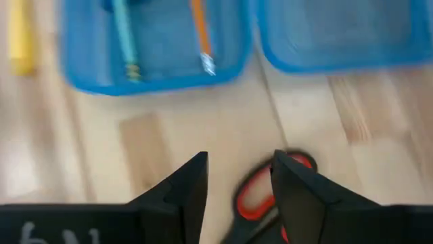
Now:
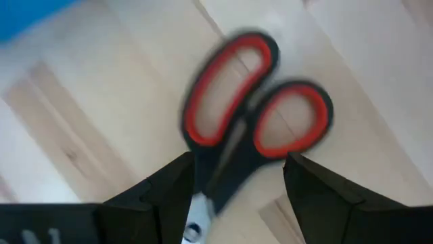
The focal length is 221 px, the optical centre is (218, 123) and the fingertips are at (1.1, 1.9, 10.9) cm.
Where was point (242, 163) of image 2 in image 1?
[268, 242]
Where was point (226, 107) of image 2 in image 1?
[269, 196]
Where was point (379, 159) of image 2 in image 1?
out of view
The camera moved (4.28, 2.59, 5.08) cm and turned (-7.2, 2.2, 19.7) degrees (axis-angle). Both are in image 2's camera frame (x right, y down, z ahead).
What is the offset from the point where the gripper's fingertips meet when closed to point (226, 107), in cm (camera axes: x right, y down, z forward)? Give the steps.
Match in image 1: (269, 196)
Lens distortion: small
With the camera's turn undone = (269, 196) rotated by (7.2, -2.2, -19.7) degrees = (275, 147)
Shift in x = 275 - 226 = 49 px
Pixels from centre = 275 - 218 = 57 px
Depth = (focal length × move right - pixels from centre × move ahead) / shift = (221 × 4.28 - 57 × 5.08) / 49 = (945.88 - 289.56) / 49 = 656.32 / 49 = 13.4 cm
Right of the camera = (x - centre x) × depth / focal length = (226 - 218) × 13.4 / 221 = 0.5 cm
Down from the camera = (y - centre y) × depth / focal length = (107 - 123) × 13.4 / 221 = -1.0 cm
Offset = (right, down, depth) - fingertips = (0.5, -1.0, 13.4) - (1.1, 1.9, 10.9) = (-0.6, -2.9, 2.5) cm
If I closed now, would that point be between the fingertips? no
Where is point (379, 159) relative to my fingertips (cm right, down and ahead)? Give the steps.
Match in image 1: out of view, so can't triangulate
Depth ≈ 11.8 cm
Right of the camera ≈ 8.8 cm
Down from the camera ≈ 2.0 cm
Offset = (right, down, depth) - fingertips = (8.8, 2.0, 11.8) - (1.1, 1.9, 10.9) = (7.7, 0.1, 0.9) cm
If I closed now, would that point be between the fingertips? no
